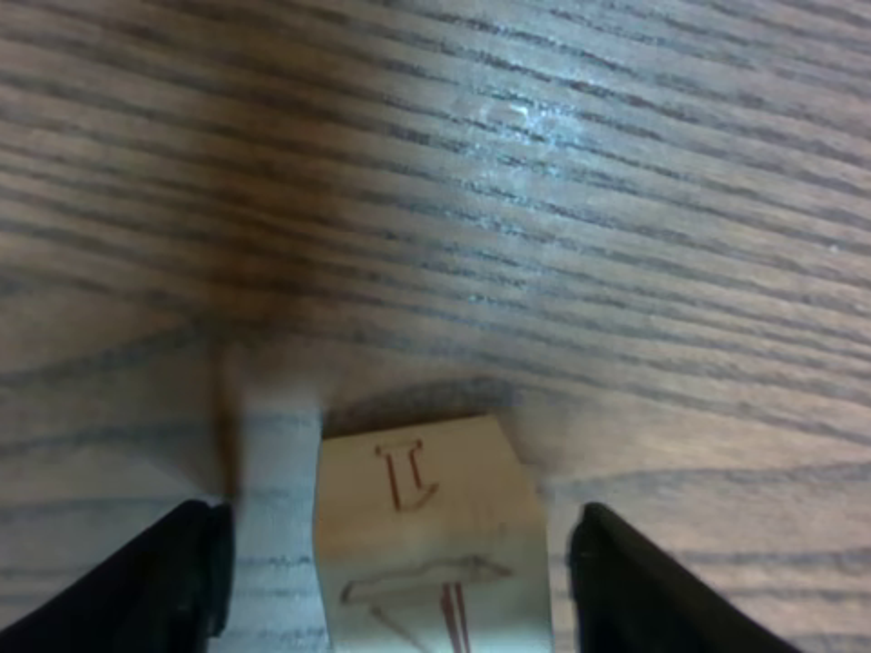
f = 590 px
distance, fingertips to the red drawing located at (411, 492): 1.5 centimeters
